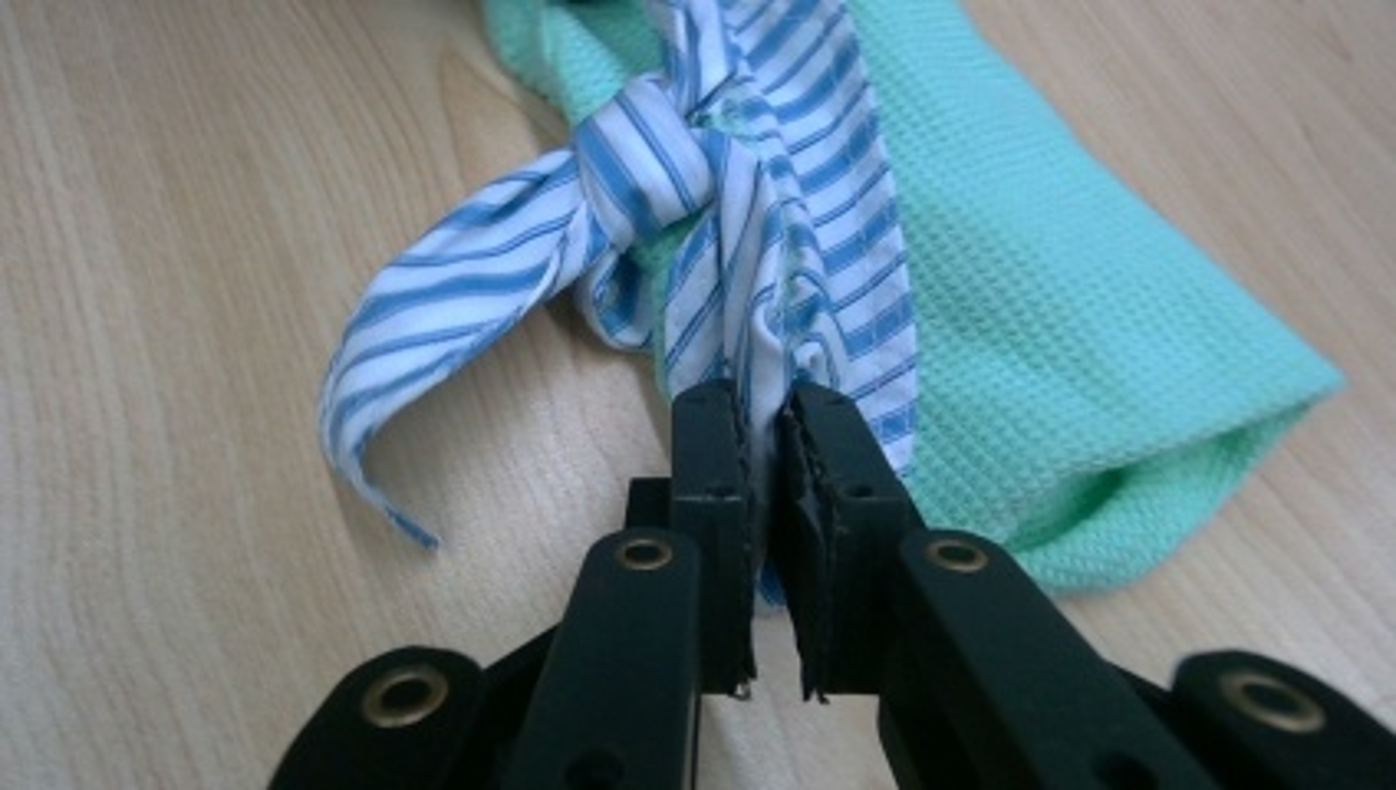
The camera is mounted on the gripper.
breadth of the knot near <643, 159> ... 2 centimetres
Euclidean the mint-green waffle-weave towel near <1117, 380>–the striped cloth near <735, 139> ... 8 centimetres
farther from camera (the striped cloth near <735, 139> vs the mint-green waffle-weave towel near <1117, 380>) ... the mint-green waffle-weave towel
